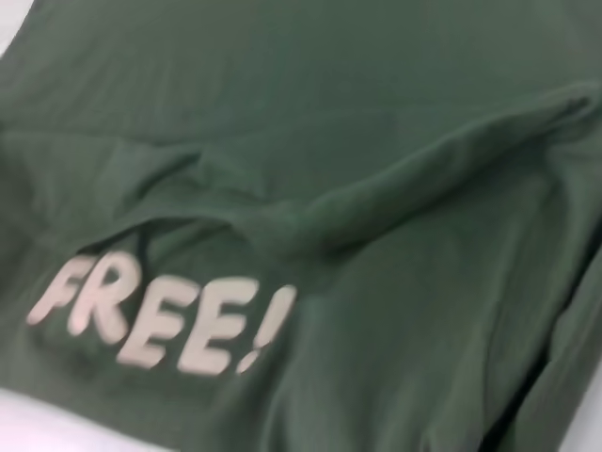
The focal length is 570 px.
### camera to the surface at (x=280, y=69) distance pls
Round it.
About 37 cm.

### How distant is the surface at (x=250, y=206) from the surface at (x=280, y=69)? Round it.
Close to 10 cm.

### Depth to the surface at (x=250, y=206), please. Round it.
33 cm or so.

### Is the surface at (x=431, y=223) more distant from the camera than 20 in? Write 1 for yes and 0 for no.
0

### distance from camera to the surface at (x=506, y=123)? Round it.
About 28 cm.

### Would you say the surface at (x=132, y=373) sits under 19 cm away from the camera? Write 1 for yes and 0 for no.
0

